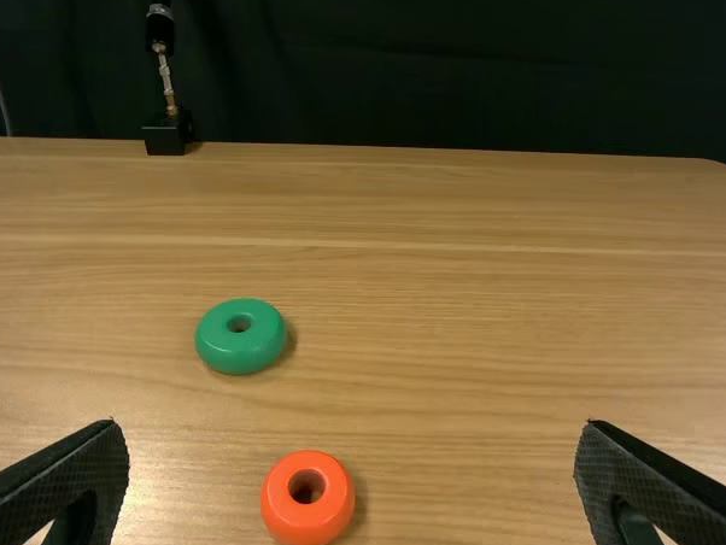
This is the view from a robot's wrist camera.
How far away from the viewer does point (75, 414) sit (inches)? No need to be exact. Write numbers in words.

ten inches

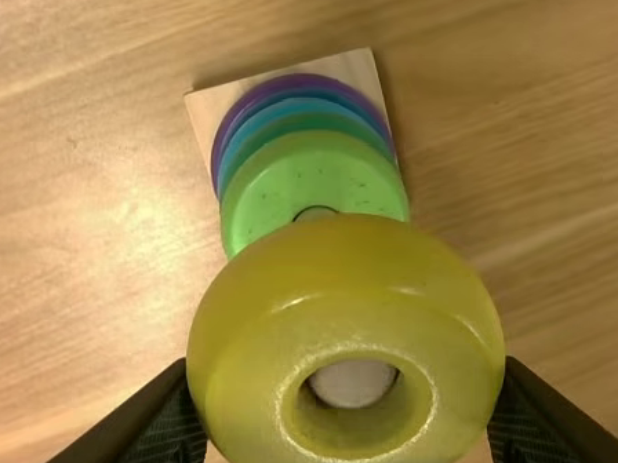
How far away from the viewer does point (571, 102) sit (inches)? No need to be exact. Write numbers in words.

ten inches

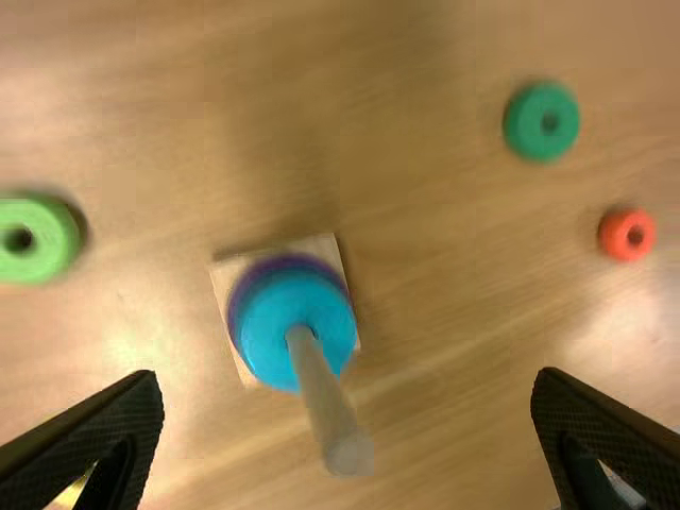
How far away from the viewer does the peg located at (320, 394) sit (inches)? No need to be exact. Write numbers in words.

six inches

